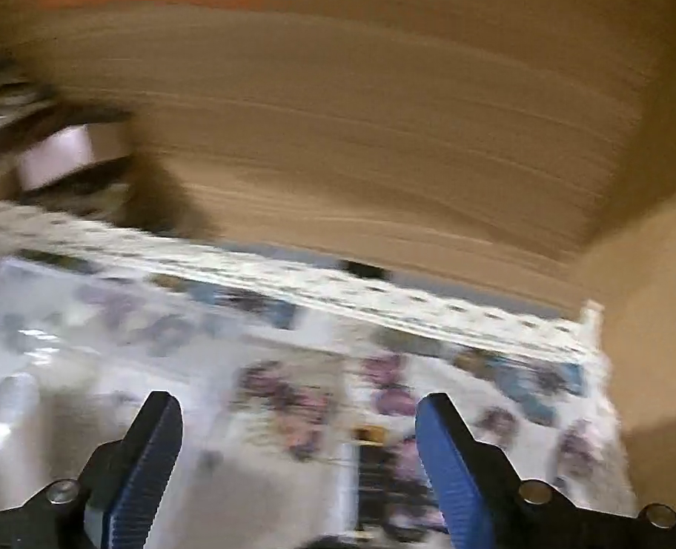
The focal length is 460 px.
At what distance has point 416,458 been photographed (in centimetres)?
26.4

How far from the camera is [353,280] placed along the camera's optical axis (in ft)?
1.125

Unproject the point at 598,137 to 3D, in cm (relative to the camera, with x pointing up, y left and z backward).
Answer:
(11.1, -21.2, -31.5)

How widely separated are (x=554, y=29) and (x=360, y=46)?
0.146 meters

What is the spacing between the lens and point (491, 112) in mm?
323

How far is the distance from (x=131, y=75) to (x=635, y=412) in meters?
0.460

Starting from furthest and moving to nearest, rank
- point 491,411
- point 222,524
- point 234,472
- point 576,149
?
point 576,149, point 491,411, point 234,472, point 222,524

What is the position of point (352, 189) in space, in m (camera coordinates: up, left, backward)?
(0.072, -0.013, -0.383)

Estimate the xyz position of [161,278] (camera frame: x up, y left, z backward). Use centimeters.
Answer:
(-0.3, 13.5, -33.3)

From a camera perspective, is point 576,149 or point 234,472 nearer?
point 234,472

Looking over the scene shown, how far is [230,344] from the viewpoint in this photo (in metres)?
0.305

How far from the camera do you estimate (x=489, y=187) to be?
36.2cm

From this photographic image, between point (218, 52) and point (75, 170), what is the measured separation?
0.486ft

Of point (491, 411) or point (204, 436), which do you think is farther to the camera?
point (491, 411)

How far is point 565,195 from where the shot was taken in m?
0.351

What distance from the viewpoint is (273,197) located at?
39.7 cm

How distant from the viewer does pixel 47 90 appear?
0.340m

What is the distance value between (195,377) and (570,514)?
25.3 cm

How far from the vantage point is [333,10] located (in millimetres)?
292

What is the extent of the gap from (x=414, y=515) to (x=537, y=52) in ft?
1.055

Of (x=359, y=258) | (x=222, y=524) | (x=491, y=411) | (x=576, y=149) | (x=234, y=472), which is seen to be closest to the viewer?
(x=222, y=524)

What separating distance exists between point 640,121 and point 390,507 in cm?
33.6

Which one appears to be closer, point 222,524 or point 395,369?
point 222,524
